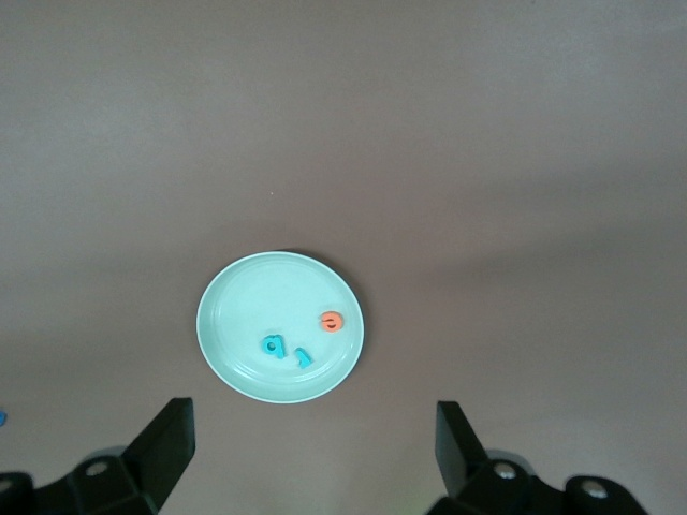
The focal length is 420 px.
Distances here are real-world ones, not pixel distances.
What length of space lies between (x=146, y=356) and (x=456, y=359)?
39.8cm

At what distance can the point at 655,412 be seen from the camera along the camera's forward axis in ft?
1.804

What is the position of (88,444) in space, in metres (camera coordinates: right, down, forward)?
(-0.360, 0.259, 0.574)

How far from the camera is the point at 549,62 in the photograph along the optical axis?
0.426 m

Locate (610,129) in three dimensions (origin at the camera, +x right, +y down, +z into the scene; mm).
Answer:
(286, -141, 445)

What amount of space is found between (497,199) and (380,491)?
0.440 meters

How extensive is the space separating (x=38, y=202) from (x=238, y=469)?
1.414 feet

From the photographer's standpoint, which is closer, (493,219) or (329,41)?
(329,41)

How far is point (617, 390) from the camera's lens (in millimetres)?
540

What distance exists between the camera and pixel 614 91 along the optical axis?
0.434 metres

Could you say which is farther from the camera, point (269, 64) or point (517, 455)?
point (517, 455)

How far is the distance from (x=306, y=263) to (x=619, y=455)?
51.1 centimetres

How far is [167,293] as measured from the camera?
0.506 metres

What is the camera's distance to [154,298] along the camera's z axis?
50.8 cm

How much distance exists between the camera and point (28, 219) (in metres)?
0.479

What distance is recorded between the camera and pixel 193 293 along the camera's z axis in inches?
19.89

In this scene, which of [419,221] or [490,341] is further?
[490,341]
